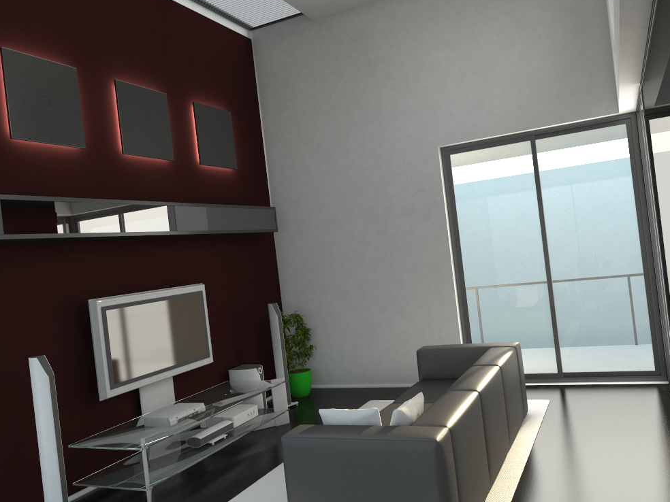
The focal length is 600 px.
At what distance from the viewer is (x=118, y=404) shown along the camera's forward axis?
5124 mm

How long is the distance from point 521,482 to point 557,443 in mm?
814

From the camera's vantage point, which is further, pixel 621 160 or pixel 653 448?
pixel 621 160

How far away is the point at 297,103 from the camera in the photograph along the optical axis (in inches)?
295

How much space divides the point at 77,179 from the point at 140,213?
0.57 metres

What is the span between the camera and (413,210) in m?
6.93

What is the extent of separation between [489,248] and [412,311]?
1134mm

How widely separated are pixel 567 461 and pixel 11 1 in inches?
210

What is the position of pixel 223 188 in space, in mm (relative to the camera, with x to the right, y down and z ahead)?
(-1262, -714, 6848)

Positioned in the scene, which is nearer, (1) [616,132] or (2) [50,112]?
(2) [50,112]

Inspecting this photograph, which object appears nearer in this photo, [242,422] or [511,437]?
[511,437]

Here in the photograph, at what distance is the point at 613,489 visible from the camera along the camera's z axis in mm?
3694

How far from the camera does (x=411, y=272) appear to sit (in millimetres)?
6967

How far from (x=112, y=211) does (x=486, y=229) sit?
12.9 ft

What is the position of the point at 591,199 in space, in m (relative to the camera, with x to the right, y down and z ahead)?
(2.65, -0.53, 6.24)

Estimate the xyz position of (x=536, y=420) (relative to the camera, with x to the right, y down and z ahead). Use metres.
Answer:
(1.74, 1.46, 5.19)

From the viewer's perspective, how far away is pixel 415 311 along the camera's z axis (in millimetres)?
6971

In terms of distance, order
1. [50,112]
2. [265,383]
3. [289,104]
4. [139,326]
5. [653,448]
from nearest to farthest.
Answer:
[653,448] < [50,112] < [139,326] < [265,383] < [289,104]

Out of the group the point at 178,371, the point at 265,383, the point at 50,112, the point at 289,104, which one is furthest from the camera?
the point at 289,104

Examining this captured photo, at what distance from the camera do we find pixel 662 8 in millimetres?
2649

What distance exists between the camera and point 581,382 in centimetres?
631

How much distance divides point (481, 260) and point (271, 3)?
3.82m

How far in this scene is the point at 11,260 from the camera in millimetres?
4378
